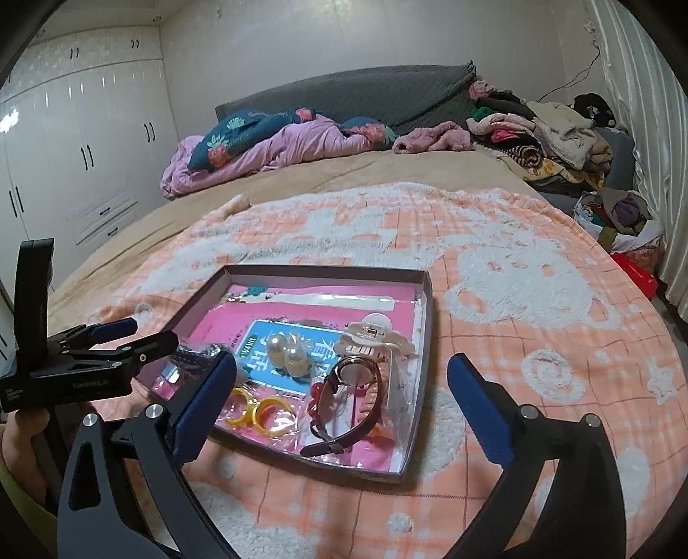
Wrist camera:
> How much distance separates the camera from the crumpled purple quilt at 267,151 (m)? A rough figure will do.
1.32 m
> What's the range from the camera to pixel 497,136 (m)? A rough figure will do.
1.13 m
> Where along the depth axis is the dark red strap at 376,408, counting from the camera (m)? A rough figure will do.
0.16 m
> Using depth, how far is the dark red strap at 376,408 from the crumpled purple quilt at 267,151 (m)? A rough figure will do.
1.49 m
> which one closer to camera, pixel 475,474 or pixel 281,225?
pixel 475,474
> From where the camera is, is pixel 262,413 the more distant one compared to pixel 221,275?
no
